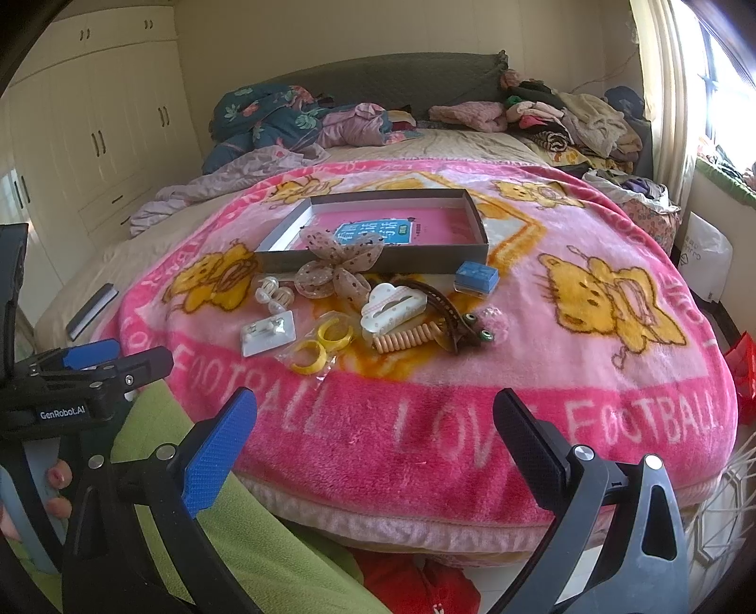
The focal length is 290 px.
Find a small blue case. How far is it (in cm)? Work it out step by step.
Location: (475, 277)
Edges: (472, 295), (480, 263)
Span in pixels = √((480 - 472)² + (295 - 263)²) = 33 px
Actual span ≈ 3.6 cm
Depth = focal length × actual span / span in pixels = 290 × 3.6 / 33 = 31.6 cm
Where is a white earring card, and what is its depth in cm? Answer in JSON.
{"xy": [267, 333], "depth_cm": 29.8}
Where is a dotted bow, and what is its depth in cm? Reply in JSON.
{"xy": [336, 267], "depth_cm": 32.7}
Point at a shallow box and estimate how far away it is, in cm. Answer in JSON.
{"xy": [378, 258], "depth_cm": 34.2}
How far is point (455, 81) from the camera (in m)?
1.514
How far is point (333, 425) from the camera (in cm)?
23.0
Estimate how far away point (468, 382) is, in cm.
23.4
